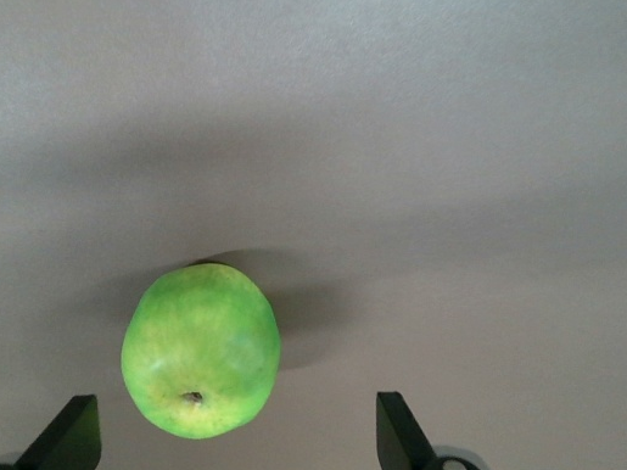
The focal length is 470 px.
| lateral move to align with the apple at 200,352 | 0.019 m left |
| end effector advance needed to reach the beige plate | not in the image |
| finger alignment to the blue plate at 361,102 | not in frame |
